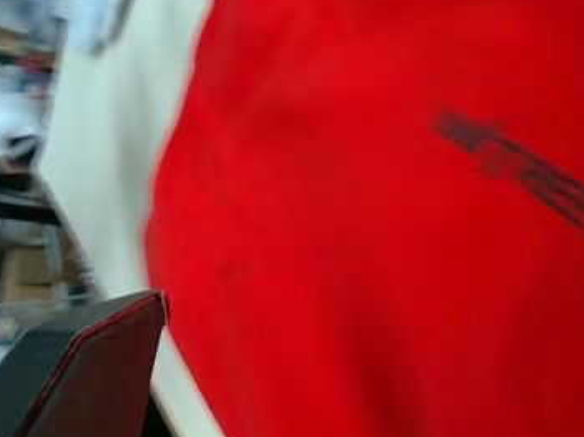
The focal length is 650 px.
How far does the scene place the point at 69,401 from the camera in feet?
0.228

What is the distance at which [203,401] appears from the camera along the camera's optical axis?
0.236m

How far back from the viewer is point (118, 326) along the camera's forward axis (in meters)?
0.084

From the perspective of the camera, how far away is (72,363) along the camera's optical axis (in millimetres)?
72

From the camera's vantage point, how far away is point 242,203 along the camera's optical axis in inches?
8.97

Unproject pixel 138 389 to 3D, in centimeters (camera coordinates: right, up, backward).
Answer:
(-2.1, -2.3, -9.0)

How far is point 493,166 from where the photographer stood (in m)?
0.112

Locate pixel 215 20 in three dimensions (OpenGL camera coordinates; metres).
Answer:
(-0.032, 0.084, -0.288)

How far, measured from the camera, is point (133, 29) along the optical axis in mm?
452

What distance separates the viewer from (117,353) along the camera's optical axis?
8.3 cm

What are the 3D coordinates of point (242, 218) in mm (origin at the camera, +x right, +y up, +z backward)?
(-17, 0, -226)

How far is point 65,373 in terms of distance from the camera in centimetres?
7.0
